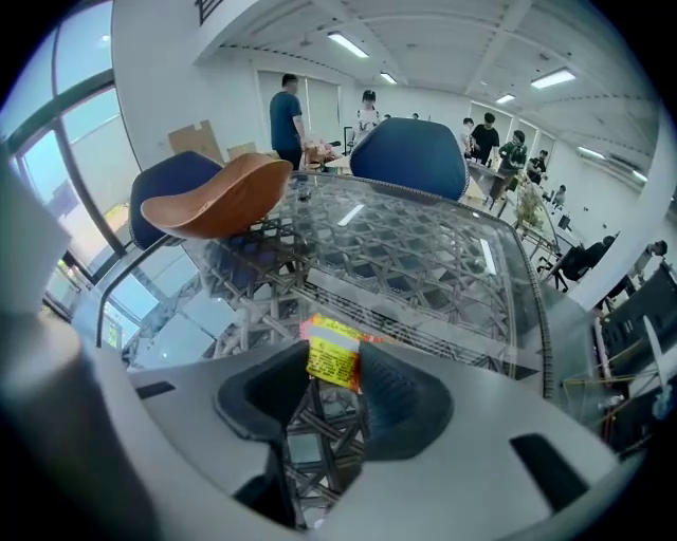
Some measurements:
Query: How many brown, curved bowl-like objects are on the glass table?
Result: There is one brown, curved bowl-like object on the table.
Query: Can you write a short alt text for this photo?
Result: A wide-angle view from a gripper over a glass-topped table in a bright room, with people standing and sitting in the background.
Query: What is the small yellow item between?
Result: The gripper's two dark fingers
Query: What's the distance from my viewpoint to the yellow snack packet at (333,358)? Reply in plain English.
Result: 10.6 centimeters or so.
